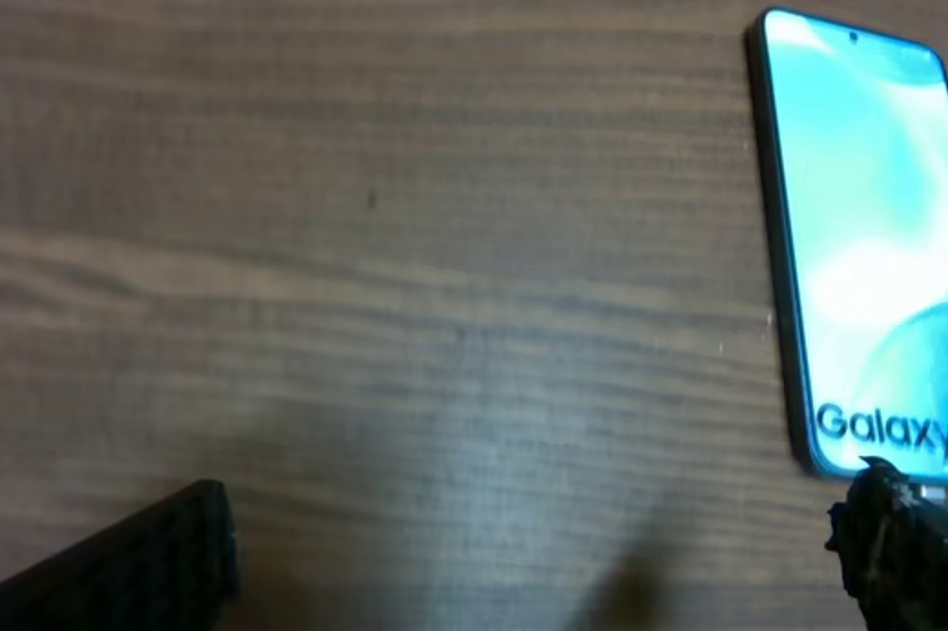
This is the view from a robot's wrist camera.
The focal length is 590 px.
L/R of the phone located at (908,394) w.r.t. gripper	right
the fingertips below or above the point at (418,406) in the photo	below
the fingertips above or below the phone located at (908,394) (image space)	below
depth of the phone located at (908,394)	159 millimetres
